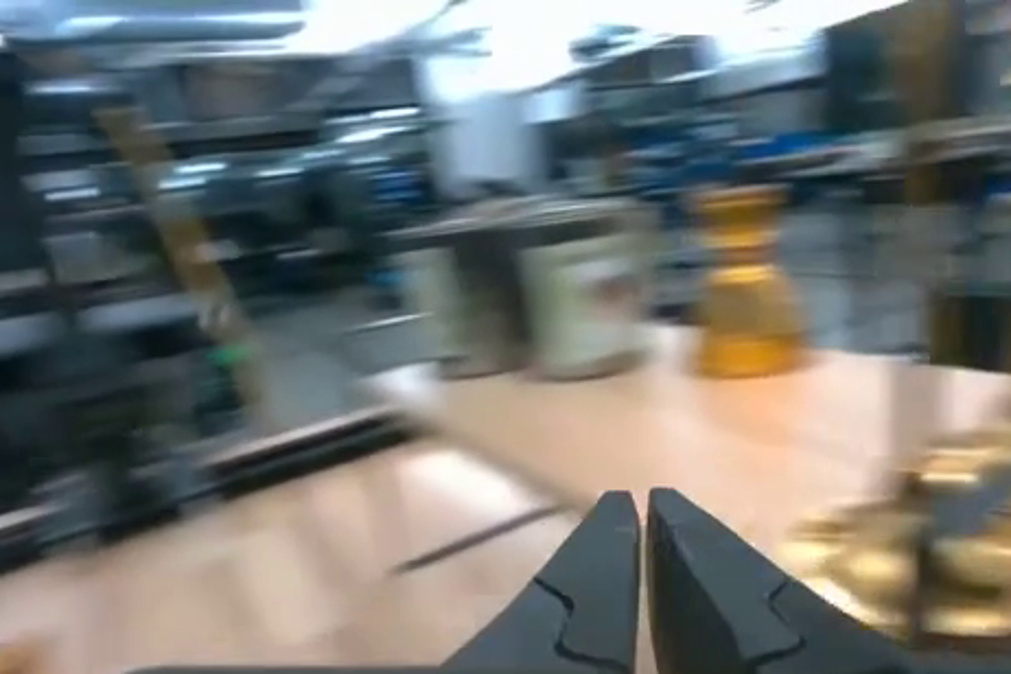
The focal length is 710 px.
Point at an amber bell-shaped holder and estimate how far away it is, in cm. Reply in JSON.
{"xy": [751, 327], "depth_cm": 36.7}
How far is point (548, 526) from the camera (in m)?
0.556
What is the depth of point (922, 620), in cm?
15.5
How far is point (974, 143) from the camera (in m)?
2.366
